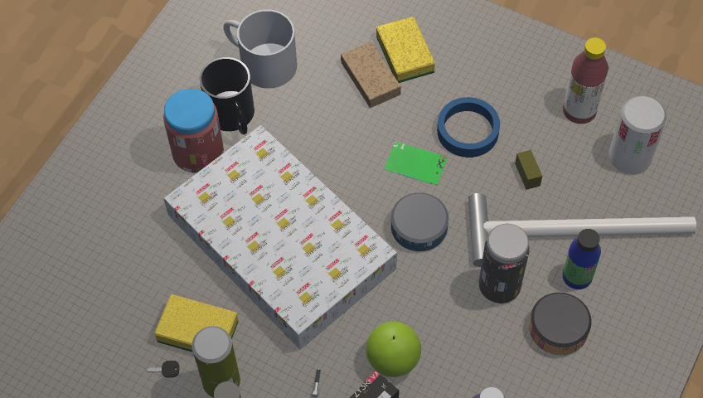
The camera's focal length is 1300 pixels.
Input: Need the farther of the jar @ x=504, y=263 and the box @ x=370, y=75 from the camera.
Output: The box.
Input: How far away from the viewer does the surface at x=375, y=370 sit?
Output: 1.80m.
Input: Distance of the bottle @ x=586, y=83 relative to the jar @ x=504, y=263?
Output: 0.34m.
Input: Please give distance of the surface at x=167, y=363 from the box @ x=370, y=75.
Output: 0.56m.
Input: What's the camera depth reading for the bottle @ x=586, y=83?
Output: 1.94m.
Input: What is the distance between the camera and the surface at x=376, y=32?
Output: 2.11m.
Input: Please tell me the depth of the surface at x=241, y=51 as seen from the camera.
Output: 2.03m.
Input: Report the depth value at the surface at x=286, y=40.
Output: 2.09m.
